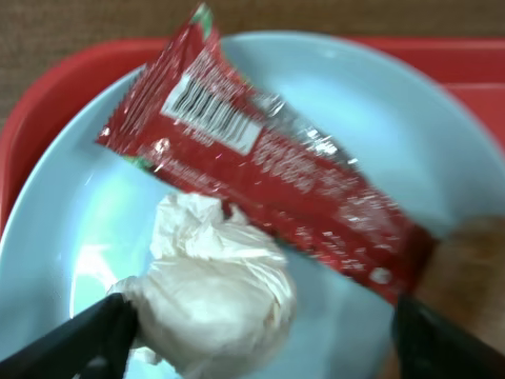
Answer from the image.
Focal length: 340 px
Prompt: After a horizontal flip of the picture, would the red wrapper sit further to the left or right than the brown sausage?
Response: Right.

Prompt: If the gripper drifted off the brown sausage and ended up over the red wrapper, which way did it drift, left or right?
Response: Left.

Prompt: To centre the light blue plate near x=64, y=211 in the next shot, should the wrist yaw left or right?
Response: Left.

